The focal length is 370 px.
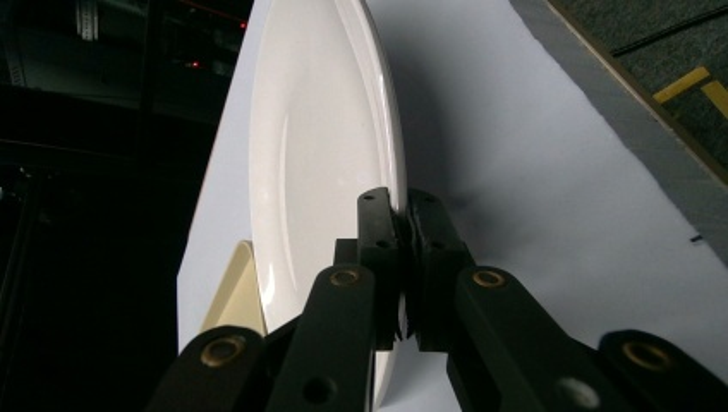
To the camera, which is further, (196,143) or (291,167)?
(196,143)

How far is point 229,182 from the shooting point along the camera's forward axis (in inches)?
16.44

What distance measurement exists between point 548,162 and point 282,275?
18.3cm

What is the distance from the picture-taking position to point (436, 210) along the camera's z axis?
9.0 centimetres

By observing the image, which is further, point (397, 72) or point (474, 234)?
point (397, 72)

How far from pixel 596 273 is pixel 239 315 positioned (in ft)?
1.01

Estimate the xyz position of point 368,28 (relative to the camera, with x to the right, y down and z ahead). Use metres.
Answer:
(0.001, -0.046, 0.097)

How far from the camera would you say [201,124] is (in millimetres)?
1549

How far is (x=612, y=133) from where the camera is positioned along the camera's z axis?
83 millimetres

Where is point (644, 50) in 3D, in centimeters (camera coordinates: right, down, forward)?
(48.2, -26.6, 63.4)

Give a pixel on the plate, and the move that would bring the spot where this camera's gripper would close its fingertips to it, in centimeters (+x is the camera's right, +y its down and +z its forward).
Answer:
[318, 155], offset (-3.3, -3.4, 9.0)

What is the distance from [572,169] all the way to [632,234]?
0.02 metres

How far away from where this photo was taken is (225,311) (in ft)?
1.24

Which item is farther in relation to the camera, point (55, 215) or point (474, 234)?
point (55, 215)

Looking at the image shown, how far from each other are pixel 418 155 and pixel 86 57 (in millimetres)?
2204

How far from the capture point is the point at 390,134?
0.305ft

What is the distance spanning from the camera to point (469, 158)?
11.9 centimetres

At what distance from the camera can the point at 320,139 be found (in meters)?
0.20
